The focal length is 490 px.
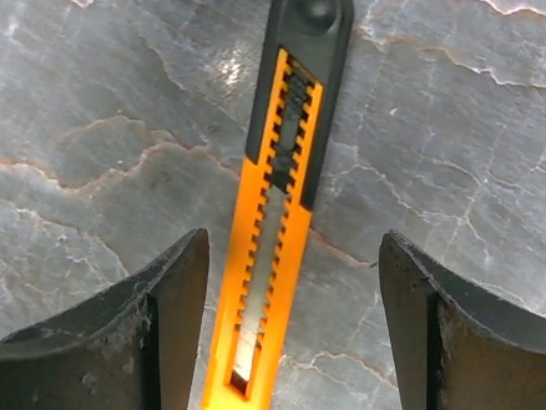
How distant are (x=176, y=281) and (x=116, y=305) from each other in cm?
2.0

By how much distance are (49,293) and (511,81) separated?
0.17 metres

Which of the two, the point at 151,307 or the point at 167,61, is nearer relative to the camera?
the point at 151,307

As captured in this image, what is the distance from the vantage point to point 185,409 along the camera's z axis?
0.12 metres

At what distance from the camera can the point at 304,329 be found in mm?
172

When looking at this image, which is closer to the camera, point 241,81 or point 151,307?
point 151,307

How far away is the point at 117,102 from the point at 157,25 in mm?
28

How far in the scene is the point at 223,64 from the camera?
157 millimetres

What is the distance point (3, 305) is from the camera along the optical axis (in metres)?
0.18

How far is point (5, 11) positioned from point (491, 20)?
0.512 feet

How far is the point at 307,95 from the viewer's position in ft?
0.47

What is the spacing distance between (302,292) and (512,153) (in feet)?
0.28

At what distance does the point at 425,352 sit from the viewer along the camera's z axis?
98 millimetres

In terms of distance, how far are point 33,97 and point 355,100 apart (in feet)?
0.35

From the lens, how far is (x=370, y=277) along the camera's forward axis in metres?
0.17

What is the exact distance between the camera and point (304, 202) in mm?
150

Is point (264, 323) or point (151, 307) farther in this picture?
point (264, 323)

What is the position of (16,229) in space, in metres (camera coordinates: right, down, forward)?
(-0.087, 0.008, 0.170)

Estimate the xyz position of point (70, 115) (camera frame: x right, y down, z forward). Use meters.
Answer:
(-0.066, -0.030, 0.162)

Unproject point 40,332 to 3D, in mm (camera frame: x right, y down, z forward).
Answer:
(-37, 20, 80)

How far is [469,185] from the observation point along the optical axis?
0.524 ft
